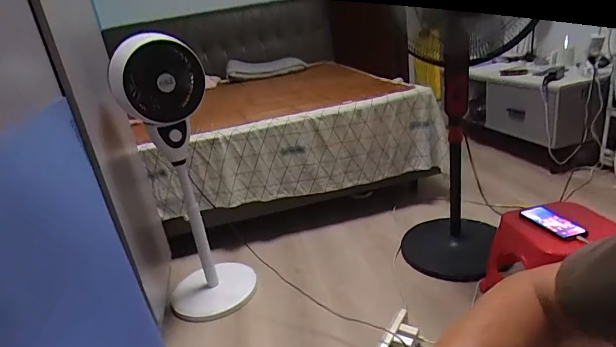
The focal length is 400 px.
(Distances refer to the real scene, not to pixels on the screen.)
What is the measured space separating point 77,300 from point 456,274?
1060 millimetres

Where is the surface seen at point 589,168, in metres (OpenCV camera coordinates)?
(1.289, -0.023, 1.820)

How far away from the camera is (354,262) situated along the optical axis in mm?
1364

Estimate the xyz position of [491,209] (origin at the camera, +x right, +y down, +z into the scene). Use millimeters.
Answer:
(785, 154, 1704)

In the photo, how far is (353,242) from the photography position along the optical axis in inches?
57.10

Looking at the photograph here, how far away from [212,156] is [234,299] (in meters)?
0.564

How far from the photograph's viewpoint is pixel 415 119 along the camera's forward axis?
1.639 m

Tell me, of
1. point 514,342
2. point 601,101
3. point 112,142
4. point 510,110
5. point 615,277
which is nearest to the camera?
point 615,277

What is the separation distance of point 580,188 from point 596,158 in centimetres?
20.2

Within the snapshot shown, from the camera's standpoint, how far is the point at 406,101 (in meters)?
1.672

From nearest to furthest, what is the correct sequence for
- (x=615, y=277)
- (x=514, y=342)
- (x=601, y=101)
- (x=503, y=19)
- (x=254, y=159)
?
1. (x=615, y=277)
2. (x=514, y=342)
3. (x=503, y=19)
4. (x=254, y=159)
5. (x=601, y=101)

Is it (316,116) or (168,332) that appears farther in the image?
(316,116)

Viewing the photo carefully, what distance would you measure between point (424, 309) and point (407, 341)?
0.630 ft

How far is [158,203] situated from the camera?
5.140 feet

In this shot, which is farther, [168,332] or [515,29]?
[168,332]

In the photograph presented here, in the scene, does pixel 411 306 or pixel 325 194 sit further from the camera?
pixel 325 194

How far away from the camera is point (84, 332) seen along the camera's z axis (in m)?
0.757

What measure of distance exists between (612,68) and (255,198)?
1667mm

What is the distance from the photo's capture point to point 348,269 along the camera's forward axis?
4.459ft

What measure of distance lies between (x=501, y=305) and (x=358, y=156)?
134.9 cm

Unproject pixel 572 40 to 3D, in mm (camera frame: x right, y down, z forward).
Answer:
(1415, -713, 2129)

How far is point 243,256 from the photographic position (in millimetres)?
1588

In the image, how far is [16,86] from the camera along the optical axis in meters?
0.879
